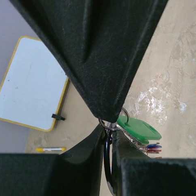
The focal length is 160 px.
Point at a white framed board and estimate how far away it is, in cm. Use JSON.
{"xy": [26, 94], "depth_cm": 52.6}
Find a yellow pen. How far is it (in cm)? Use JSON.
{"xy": [51, 149], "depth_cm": 51.4}
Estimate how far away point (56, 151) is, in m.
0.494
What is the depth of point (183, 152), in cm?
31.8
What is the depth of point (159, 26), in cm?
43.0
